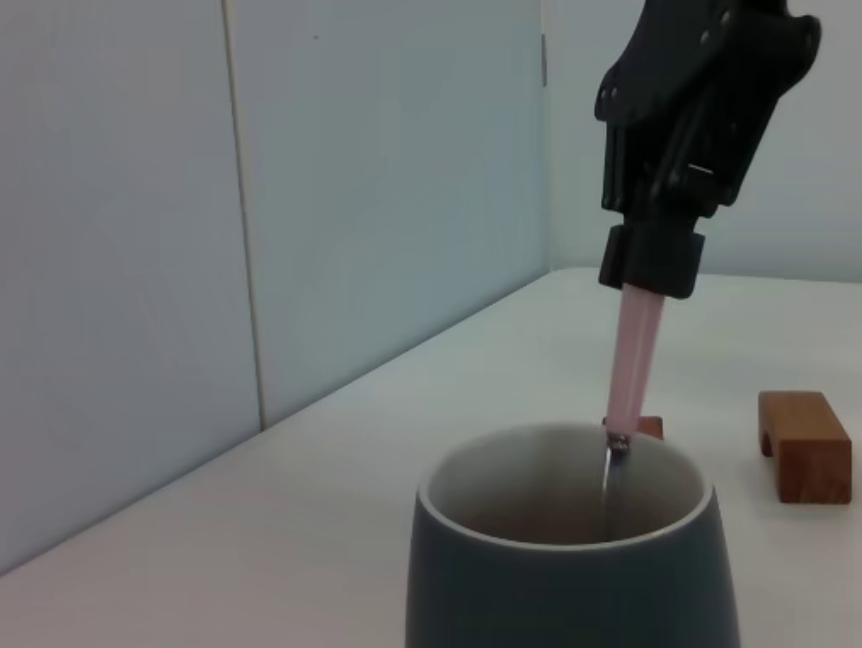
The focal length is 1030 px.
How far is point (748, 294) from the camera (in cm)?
79.8
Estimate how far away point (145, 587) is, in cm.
42.5
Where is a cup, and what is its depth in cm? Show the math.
Location: (518, 567)
Endpoints: (413, 536), (723, 536)
Apparent span = 723 - 413 = 310 px
Real span ~ 7.9 cm
Depth = focal length * real span / apparent span = 1030 * 7.9 / 310 = 26.2 cm
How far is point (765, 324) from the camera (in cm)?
71.4
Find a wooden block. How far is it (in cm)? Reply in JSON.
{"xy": [803, 433], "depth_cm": 45.2}
